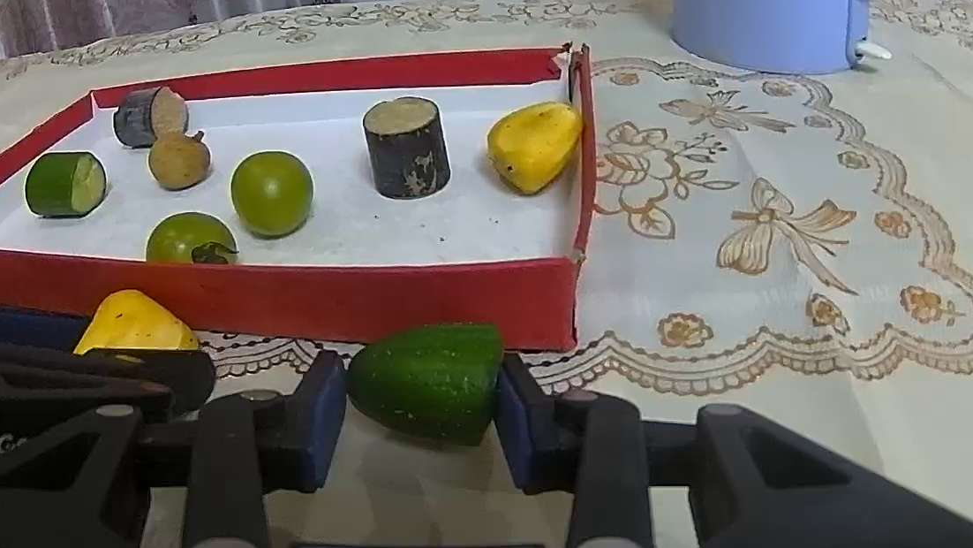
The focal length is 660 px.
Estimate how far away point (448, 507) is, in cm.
15.7
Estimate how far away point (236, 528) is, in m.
0.06
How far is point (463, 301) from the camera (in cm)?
19.2
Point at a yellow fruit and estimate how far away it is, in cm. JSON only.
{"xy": [532, 141], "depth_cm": 26.5}
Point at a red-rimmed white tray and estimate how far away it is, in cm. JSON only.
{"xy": [454, 273], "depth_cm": 18.6}
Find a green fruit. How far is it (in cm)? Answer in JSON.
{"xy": [425, 381], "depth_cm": 13.9}
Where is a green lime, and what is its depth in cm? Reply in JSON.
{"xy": [189, 238], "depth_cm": 23.1}
